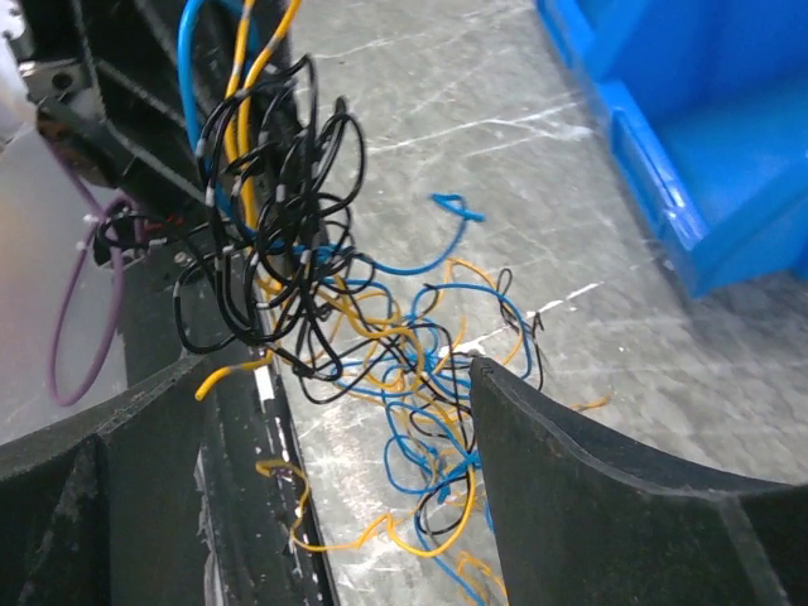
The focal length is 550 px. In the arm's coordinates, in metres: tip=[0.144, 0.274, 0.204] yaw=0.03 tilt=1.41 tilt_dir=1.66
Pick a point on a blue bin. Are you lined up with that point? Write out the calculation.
Blue bin: at (731, 85)
Where the gripper would land if lowered vertically: (471, 497)
Offset right in the image ≈ 0.196 m
Offset up in the image ≈ 0.235 m
Image right, in the arm's axes = (cos(yaw), sin(yaw)) = (cos(0.03), sin(0.03)) = (1.000, 0.030)
Image up, in the arm's axes = (-sin(yaw), cos(yaw)) = (-0.030, 1.000)
Move = offset right * image right + offset up * image up = 0.196 * (1.000, 0.030) + 0.235 * (-0.030, 1.000) = (0.189, 0.241) m
Target = tip + move = (0.144, 0.274) + (0.189, 0.241) = (0.333, 0.515) m
Distance to move = sqrt(0.189^2 + 0.241^2) = 0.306 m
Lined up (within 0.02 m)? 0.306 >= 0.02, so no
